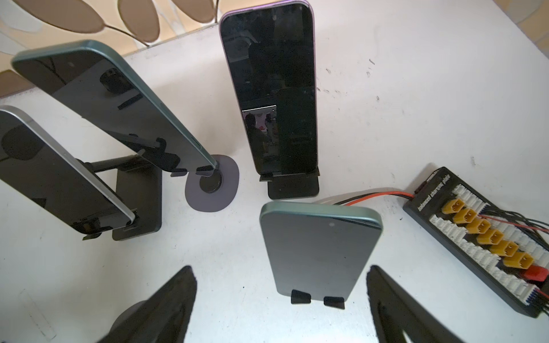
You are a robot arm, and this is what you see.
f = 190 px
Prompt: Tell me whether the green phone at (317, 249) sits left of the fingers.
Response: No.

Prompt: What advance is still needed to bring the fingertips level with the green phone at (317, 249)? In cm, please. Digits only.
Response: 2.9

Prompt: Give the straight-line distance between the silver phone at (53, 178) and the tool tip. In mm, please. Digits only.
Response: 242

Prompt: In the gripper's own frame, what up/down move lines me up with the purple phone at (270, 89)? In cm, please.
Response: up: 6.8

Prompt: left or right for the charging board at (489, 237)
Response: right

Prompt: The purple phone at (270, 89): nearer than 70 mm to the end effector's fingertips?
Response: No.

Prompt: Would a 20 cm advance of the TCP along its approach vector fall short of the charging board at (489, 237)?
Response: No.

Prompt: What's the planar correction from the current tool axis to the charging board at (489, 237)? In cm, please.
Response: right: 21.8 / down: 6.5

